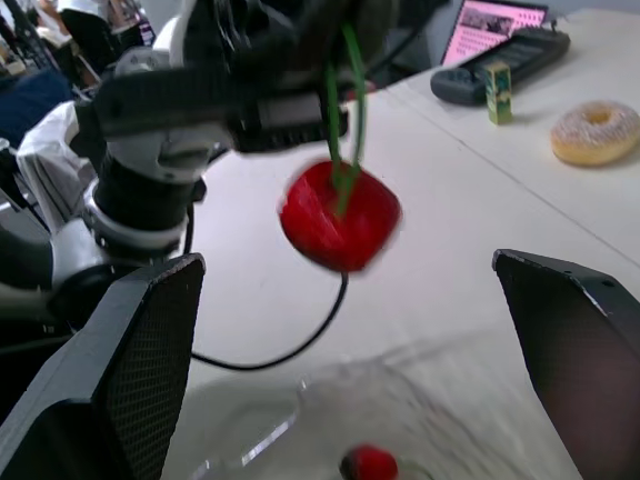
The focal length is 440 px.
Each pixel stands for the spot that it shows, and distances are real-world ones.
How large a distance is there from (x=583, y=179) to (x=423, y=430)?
293 mm

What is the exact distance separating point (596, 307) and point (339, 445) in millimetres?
256

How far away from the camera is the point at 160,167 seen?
247 mm

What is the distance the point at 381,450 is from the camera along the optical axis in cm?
25.8

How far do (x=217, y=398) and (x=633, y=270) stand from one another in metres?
0.333

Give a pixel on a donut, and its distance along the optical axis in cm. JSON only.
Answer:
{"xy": [598, 133], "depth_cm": 41.4}

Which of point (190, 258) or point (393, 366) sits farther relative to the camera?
point (393, 366)

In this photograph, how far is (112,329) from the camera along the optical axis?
0.065 m

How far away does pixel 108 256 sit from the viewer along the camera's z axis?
273 millimetres

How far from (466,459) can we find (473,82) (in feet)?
1.574

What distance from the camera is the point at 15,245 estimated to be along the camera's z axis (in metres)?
0.269

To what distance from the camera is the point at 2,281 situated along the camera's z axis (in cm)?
25.9

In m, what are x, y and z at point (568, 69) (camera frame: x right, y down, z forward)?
(0.338, -0.232, 0.589)

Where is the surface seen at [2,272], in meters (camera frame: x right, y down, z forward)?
(-0.193, 0.020, 0.259)

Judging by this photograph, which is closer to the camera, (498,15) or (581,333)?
(581,333)

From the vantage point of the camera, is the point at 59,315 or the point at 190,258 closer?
the point at 190,258

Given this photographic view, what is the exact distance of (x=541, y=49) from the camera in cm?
60.1

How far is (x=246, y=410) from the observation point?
33.1 centimetres

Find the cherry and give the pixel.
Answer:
(340,213)
